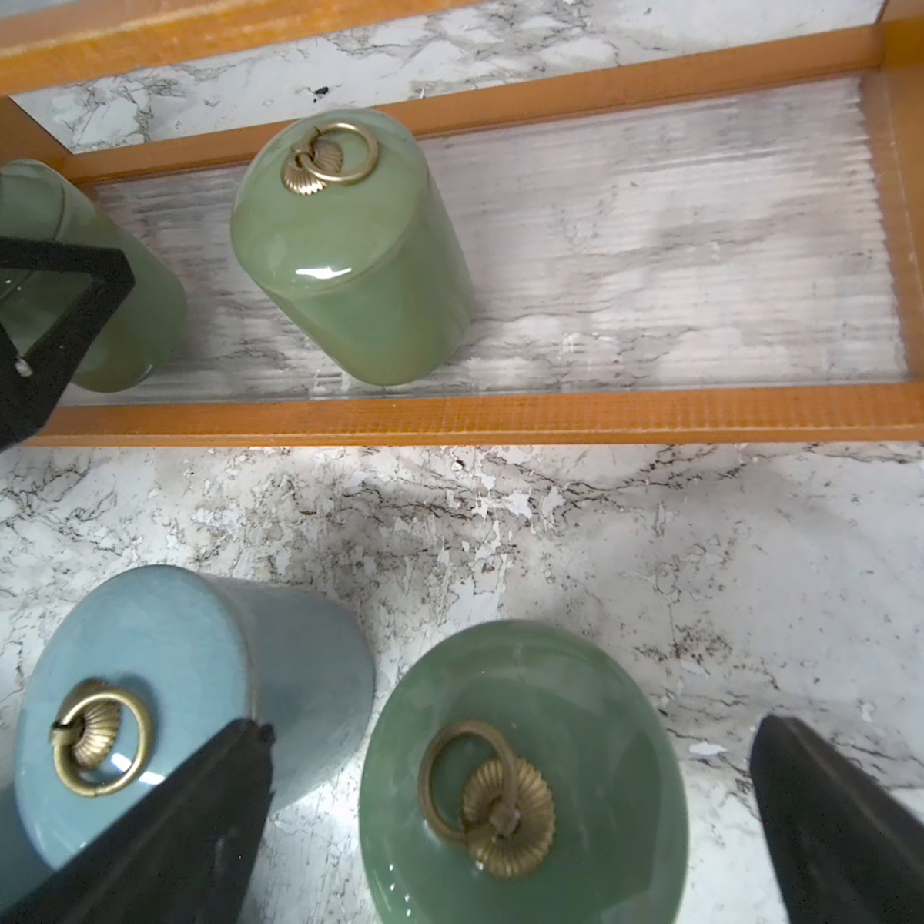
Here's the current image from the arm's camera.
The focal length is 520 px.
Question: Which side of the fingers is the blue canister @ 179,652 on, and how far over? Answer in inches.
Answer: Left 3.5 in.

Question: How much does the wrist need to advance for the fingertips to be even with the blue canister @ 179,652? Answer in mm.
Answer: 41 mm.

